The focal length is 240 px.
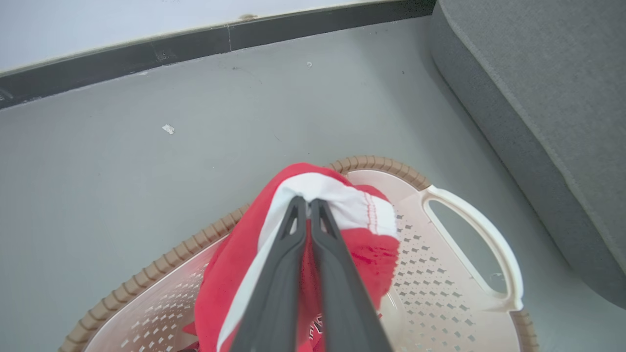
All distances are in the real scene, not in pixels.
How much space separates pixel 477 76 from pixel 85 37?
0.529 m

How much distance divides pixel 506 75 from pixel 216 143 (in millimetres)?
386

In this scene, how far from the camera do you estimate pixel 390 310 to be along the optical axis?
10.79 inches

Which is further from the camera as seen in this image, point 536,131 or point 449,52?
point 449,52

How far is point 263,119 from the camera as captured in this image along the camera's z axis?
348 mm

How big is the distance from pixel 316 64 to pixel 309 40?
0.176ft

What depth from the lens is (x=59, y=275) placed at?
0.756ft

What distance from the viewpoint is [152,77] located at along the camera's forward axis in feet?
1.080

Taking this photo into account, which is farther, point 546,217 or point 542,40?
point 546,217

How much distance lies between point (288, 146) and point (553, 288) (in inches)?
19.15

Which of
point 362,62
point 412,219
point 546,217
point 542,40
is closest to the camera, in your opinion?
point 412,219

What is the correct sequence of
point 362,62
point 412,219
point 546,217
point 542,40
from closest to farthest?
1. point 412,219
2. point 542,40
3. point 546,217
4. point 362,62

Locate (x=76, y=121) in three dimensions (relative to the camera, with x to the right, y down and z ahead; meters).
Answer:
(-0.296, -0.060, 0.285)

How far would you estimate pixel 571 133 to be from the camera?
0.256 m

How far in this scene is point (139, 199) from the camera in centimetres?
27.4

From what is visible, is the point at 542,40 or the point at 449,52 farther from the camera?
the point at 449,52

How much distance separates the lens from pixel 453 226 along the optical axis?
356mm

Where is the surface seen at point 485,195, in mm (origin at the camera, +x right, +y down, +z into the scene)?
(290, 45, 394)

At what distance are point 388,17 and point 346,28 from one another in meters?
0.103

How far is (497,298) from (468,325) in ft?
0.144

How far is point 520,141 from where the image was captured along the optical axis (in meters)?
0.317

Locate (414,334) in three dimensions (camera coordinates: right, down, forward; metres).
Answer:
(0.108, 0.175, 0.246)

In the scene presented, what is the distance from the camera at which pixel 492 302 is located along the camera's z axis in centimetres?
17.7
